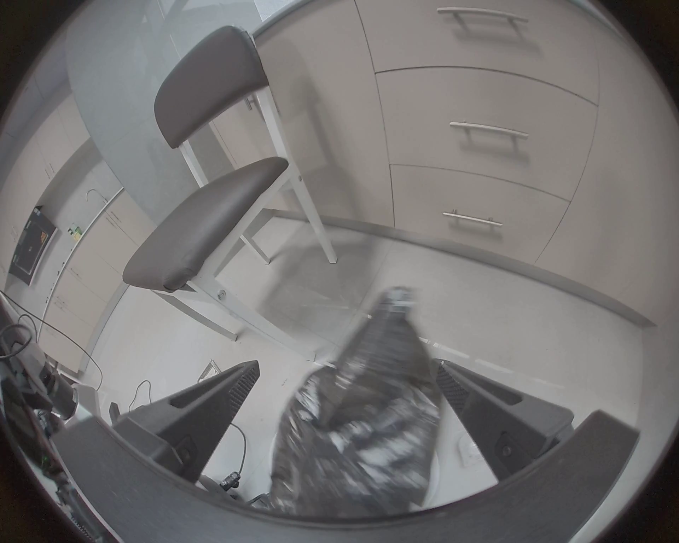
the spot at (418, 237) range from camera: 64.5 cm.
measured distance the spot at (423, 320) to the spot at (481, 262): 31.4 cm.
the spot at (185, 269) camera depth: 17.8 cm.
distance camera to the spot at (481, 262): 54.9 cm.
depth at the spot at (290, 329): 59.5 cm.
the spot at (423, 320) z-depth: 49.9 cm.
